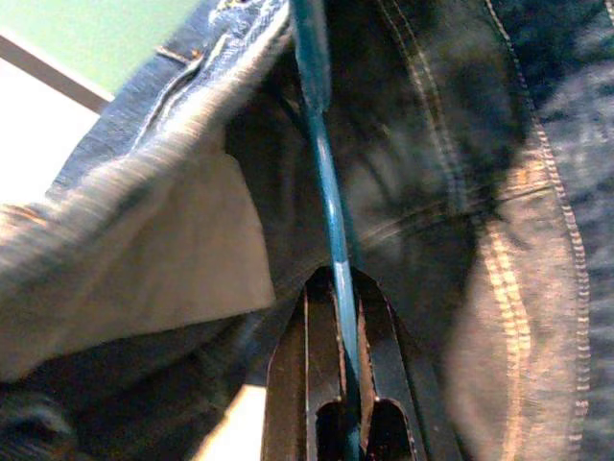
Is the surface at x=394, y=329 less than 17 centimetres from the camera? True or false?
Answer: true
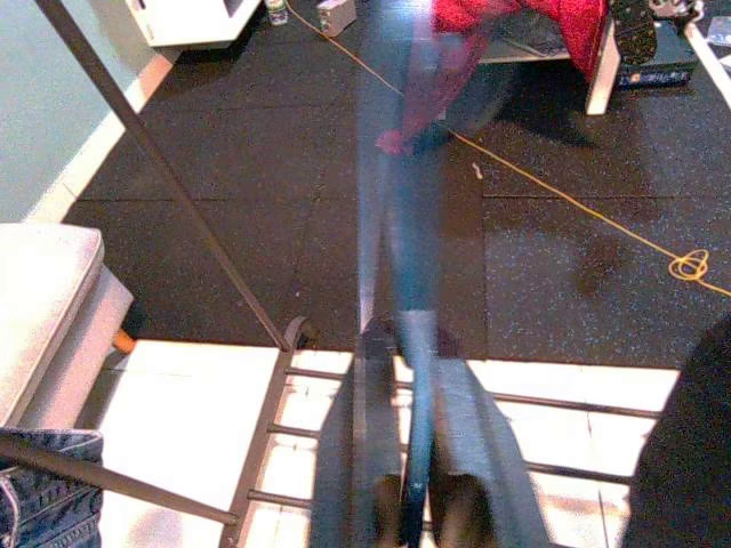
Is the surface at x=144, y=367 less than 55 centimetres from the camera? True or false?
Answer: false
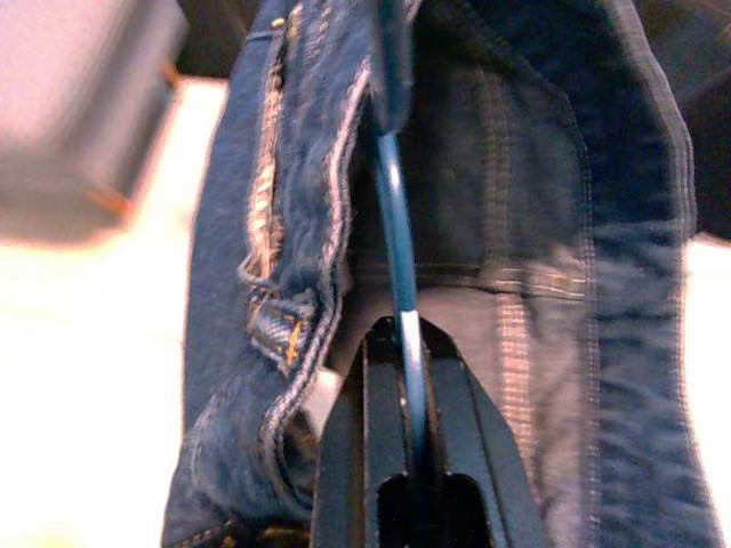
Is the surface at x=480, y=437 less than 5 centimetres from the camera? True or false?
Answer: false
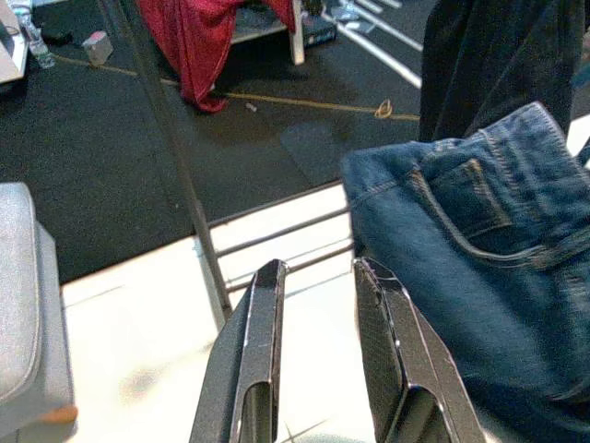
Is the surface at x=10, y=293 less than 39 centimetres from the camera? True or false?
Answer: false
